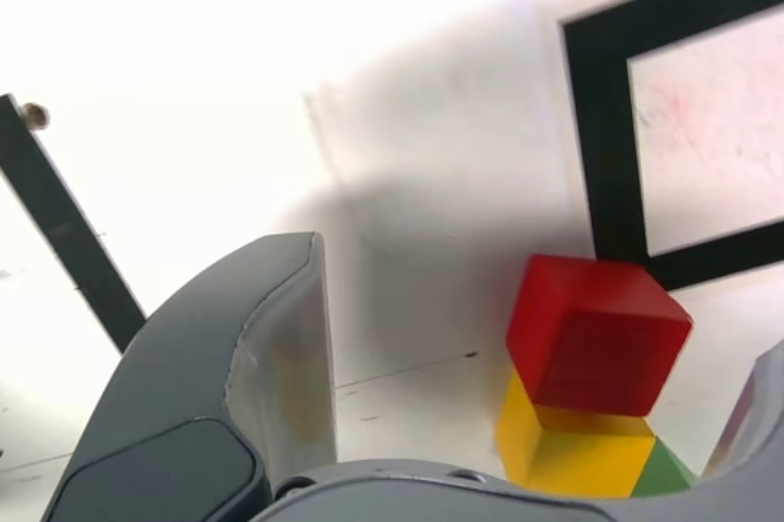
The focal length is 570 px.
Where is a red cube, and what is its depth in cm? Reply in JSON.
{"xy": [596, 331], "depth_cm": 17.3}
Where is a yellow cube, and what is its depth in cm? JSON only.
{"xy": [557, 451], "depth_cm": 19.4}
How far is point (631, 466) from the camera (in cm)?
19.5
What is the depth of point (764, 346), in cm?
22.0
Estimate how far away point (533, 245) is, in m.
0.204
